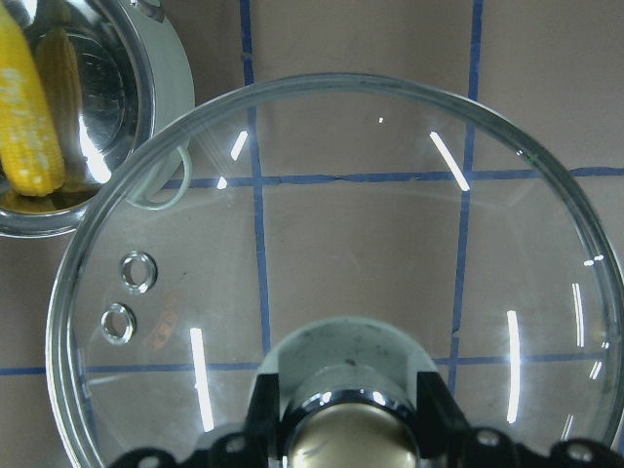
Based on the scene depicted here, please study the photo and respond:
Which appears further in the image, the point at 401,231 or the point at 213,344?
the point at 401,231

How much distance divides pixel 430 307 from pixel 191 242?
0.292 m

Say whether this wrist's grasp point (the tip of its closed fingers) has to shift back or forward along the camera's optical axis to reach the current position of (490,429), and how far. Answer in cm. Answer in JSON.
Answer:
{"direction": "back", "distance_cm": 4.8}

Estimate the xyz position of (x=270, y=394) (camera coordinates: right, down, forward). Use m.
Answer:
(-0.013, 0.049, 0.139)

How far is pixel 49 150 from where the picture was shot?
41.2cm

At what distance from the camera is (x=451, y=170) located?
50.3cm

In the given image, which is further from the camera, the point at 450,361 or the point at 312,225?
the point at 450,361

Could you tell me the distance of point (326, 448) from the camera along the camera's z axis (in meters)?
0.129

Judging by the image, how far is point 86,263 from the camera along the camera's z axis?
0.193 metres

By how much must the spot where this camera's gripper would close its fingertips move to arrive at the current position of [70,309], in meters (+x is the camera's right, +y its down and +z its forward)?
(-0.115, -0.026, 0.032)

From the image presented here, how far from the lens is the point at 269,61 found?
47.5 centimetres

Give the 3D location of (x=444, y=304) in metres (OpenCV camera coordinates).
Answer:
(0.157, 0.085, 0.548)

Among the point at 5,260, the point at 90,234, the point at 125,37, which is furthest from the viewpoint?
the point at 5,260

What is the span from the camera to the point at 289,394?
149 mm

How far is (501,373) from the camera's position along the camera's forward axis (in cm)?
55.0

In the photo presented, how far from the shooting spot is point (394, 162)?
0.501m

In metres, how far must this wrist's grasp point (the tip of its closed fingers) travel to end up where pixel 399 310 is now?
0.403

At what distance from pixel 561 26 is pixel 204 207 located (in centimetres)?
40.8

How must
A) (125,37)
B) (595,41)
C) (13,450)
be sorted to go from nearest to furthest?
(125,37) → (595,41) → (13,450)

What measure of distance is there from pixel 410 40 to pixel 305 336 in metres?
0.404

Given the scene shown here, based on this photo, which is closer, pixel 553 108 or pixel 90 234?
pixel 90 234

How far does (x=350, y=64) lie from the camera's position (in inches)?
18.69

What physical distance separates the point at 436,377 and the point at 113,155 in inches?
16.49

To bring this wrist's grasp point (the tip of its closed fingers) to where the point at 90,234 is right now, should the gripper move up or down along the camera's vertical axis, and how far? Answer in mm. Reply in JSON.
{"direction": "up", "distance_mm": 57}

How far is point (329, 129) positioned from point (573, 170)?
10.84 inches

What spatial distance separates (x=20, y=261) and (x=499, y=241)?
1.855 ft

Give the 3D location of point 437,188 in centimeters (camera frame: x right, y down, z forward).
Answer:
(13.8, -5.1, 50.9)
